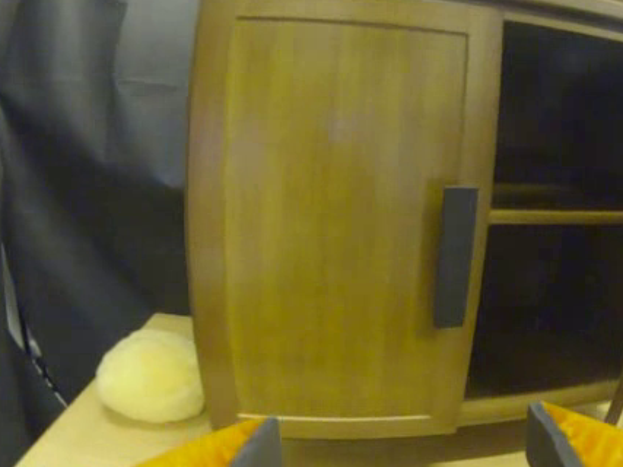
range the spot at pixel column 280, row 361 to the spot at pixel column 358, row 384 (inches) = 2.7
the spot at pixel column 250, row 187 → the spot at pixel column 359, row 315 length (inches) = 5.5
the spot at pixel column 359, row 315 z distance from camera (inches) = 14.1
the spot at pixel column 250, row 187 observed depth (inches) = 13.0
